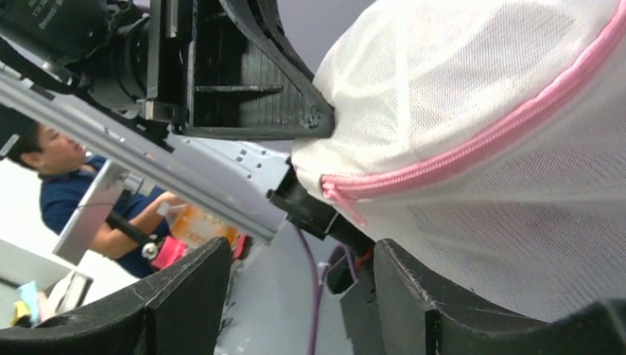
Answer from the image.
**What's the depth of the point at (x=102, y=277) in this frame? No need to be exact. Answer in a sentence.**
It's roughly 315 centimeters from the lens.

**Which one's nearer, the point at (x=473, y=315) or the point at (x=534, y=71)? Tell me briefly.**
Should be the point at (x=473, y=315).

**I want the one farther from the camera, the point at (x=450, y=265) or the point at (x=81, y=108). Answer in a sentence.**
The point at (x=81, y=108) is more distant.

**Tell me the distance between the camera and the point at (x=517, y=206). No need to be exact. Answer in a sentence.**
It's about 15 centimeters away.

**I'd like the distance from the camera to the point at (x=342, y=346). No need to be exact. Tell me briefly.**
Around 48 centimeters.

